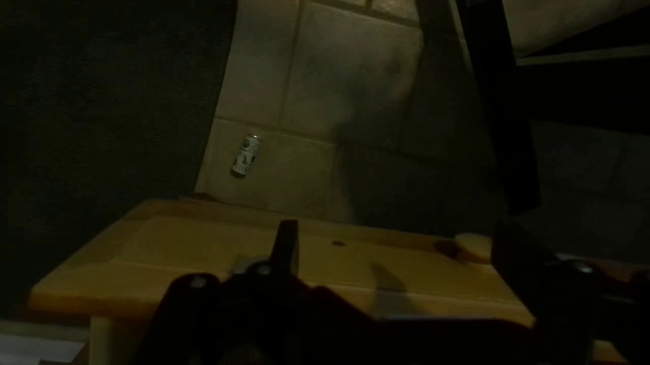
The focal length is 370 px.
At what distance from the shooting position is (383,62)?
86.4cm

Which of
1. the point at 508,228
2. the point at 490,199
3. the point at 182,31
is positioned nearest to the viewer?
the point at 508,228

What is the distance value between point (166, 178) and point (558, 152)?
0.997m

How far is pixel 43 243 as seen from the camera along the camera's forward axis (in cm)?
90.8

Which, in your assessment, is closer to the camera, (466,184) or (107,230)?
(107,230)

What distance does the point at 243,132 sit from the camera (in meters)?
0.886

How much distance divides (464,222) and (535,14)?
53.0 centimetres

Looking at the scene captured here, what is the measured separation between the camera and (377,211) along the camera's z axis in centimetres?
96.7

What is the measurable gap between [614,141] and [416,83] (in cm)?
57.1

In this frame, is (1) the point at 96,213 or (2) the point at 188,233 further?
(1) the point at 96,213

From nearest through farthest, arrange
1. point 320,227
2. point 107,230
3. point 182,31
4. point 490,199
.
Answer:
point 107,230
point 320,227
point 182,31
point 490,199

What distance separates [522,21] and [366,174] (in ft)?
1.687

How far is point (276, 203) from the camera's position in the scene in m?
0.941

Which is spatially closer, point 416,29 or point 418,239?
point 418,239

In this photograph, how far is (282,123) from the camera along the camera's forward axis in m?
0.887

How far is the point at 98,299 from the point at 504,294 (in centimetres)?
23.8

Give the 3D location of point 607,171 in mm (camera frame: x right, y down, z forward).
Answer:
(755, -38, 1006)

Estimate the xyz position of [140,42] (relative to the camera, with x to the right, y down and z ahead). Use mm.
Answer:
(-409, -313, 816)

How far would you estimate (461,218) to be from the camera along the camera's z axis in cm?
99.1

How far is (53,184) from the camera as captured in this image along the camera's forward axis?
0.876 m

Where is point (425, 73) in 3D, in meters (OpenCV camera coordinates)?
(0.232, -0.264, 0.880)

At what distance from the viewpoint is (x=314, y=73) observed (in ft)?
2.818

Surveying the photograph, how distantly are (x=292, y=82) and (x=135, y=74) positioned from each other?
13.77 inches
